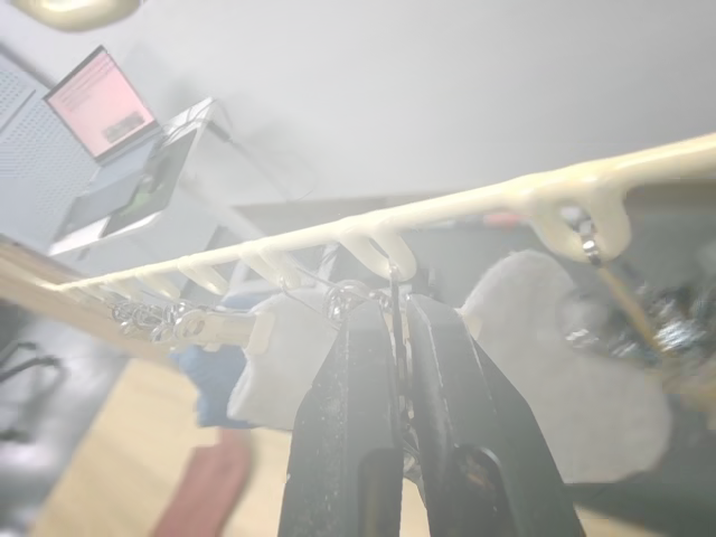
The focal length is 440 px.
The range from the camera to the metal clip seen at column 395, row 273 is 0.103 metres.
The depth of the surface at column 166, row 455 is 0.476 metres.
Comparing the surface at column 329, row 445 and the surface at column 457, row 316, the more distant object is the surface at column 457, row 316.
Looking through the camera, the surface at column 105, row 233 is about 1.057 metres away.
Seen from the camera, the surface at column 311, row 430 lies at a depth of 0.065 metres.
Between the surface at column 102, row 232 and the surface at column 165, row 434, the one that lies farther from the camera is the surface at column 102, row 232.
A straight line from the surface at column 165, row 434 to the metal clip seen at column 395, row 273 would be 0.496 metres long.
